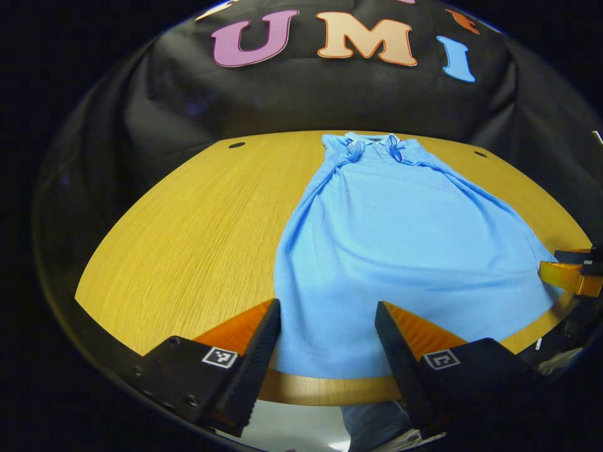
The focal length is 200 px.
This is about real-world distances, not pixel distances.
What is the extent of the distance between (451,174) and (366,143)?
24.4 centimetres

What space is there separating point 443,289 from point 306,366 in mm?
134

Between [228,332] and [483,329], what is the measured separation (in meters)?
0.20

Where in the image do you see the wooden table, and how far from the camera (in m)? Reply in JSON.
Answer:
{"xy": [181, 233], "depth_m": 0.240}

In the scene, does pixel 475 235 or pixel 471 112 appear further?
pixel 471 112

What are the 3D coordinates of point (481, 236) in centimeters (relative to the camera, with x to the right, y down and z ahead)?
(21.4, 1.4, 16.9)

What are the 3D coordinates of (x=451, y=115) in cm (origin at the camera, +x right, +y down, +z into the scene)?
(51.7, -46.9, 46.5)

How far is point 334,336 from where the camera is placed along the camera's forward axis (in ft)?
0.41

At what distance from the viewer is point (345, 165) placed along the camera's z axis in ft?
1.13

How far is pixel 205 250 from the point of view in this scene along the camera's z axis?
0.21 m

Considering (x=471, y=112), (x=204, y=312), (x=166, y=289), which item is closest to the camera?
(x=204, y=312)

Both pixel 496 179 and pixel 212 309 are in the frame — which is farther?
pixel 496 179

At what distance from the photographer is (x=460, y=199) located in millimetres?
231

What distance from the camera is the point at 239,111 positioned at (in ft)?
1.85

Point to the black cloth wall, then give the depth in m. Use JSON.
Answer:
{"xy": [332, 100], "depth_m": 0.527}

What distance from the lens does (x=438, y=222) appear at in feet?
0.66

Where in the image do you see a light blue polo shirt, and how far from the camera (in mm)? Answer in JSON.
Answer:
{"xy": [394, 250], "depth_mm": 178}

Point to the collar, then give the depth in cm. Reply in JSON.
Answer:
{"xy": [382, 140], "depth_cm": 46.5}

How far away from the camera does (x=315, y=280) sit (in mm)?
166

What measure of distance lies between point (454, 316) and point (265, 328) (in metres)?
0.15

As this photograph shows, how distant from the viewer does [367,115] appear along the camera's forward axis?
1.822 ft
